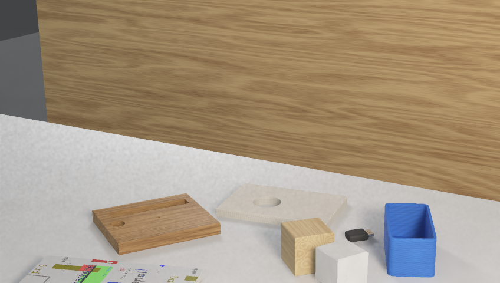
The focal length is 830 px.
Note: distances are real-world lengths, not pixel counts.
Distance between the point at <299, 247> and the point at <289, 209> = 16.4 cm
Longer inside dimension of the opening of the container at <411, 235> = 9.7 cm
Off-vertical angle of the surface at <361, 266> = 0 degrees
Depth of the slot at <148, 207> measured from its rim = 0.8 cm
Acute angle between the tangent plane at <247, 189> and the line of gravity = 90 degrees
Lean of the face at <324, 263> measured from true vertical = 0 degrees
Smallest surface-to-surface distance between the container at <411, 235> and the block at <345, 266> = 3.5 cm
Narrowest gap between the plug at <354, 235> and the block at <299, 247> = 4.8 cm
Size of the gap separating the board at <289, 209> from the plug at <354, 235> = 2.7 cm
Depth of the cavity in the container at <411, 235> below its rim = 4.2 cm
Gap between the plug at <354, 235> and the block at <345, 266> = 7.5 cm
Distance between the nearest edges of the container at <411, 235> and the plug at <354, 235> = 1.2 cm
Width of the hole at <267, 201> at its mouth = 3.8 cm
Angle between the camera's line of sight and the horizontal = 18 degrees
